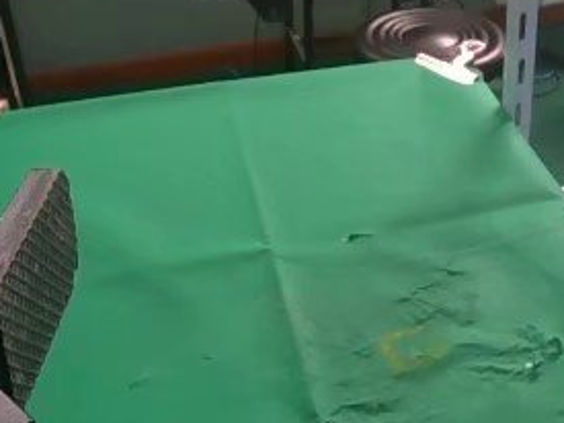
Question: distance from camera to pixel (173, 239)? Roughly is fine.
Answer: 69 cm.

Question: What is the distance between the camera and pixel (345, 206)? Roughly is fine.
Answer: 71 cm.

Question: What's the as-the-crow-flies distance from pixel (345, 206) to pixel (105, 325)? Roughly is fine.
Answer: 21 cm.

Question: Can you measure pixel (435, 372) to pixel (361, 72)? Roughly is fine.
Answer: 39 cm.

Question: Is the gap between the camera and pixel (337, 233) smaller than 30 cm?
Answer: No.

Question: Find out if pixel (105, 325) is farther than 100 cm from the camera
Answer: No.

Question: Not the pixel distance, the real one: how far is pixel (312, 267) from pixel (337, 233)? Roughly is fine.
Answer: 4 cm.

